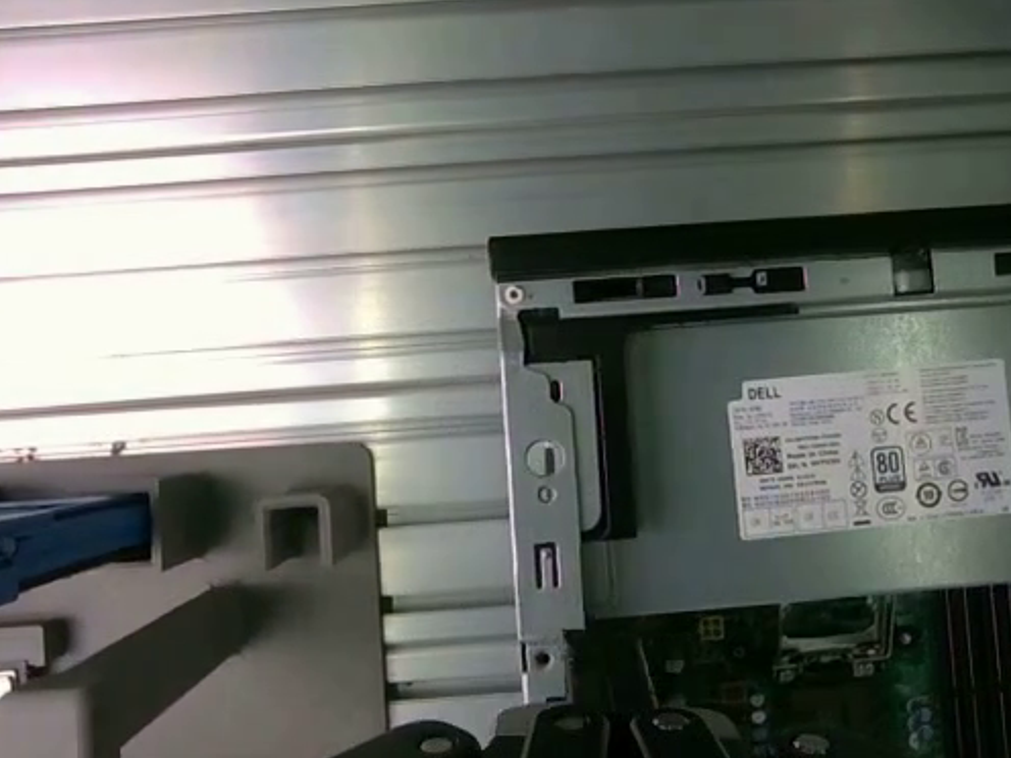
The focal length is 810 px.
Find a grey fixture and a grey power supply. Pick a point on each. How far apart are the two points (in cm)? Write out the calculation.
Grey fixture: at (308, 659), depth ≈ 36.2 cm
Grey power supply: at (836, 453), depth ≈ 21.7 cm
Gap in the image plane ≈ 21.6 cm
Depth gap = 36.2 - 21.7 = 14.5 cm
Straight-line distance = sqrt(gap in the image plane^2 + depth gap^2) = sqrt(21.6^2 + 14.5^2) = 26.0 cm
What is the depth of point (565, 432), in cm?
20.2
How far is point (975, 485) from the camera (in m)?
0.22
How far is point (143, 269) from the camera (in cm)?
37.4
